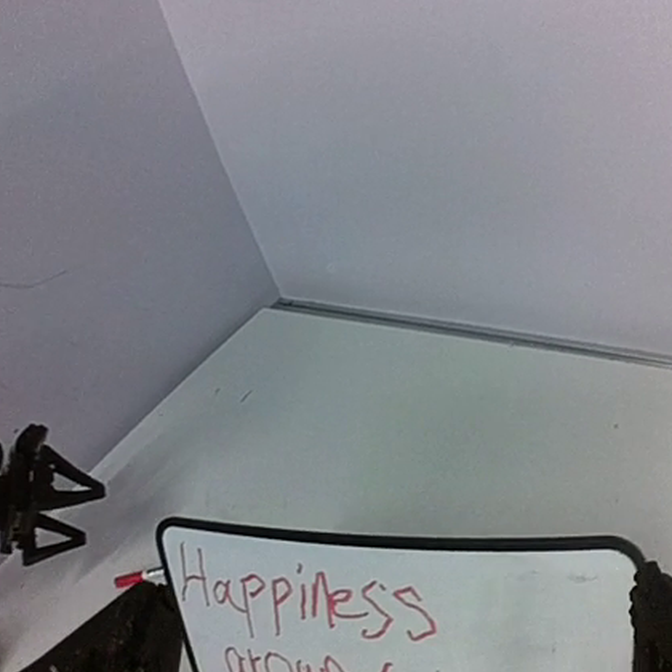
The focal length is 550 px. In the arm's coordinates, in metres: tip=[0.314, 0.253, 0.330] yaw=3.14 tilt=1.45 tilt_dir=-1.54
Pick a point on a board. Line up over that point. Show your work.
Board: at (352, 628)
Where the gripper would land: below the picture
Offset right in the picture: about -0.079 m
Offset up in the picture: about 0.092 m
Picture right, in the arm's axes = (cos(yaw), sin(yaw)) = (cos(3.14), sin(3.14)) = (-1.000, 0.002)
Picture up, in the arm's axes = (-sin(yaw), cos(yaw)) = (-0.002, -1.000)
Move = offset right * picture right + offset up * picture up = -0.079 * (-1.000, 0.002) + 0.092 * (-0.002, -1.000) = (0.079, -0.092) m
Target = tip + move = (0.314, 0.253) + (0.079, -0.092) = (0.393, 0.161) m
Length of the move = sqrt(0.079^2 + (-0.092)^2) = 0.121 m
Lined up before the move (within 0.02 m)? 0.121 >= 0.02, so no
